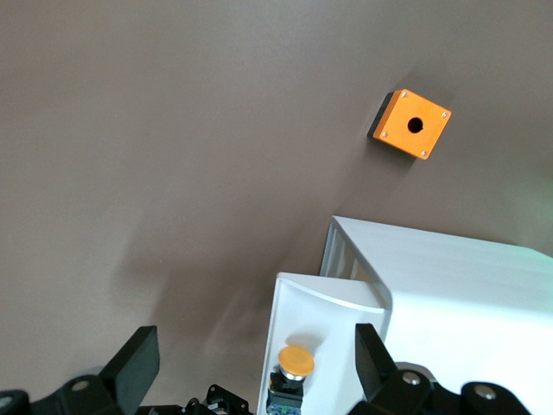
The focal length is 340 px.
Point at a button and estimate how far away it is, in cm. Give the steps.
Pixel: (294, 363)
Edges: (283, 348), (308, 373)
Size in the image = sqrt((308 - 283)^2 + (373 - 348)^2) = 35 px
Real size: about 3.3 cm
Depth = focal length * real size / size in the image = 340 * 3.3 / 35 = 32.1 cm
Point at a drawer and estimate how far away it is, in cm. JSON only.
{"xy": [290, 302], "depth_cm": 32.5}
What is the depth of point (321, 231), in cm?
55.7
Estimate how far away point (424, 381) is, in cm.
10.2
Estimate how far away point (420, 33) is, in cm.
48.1
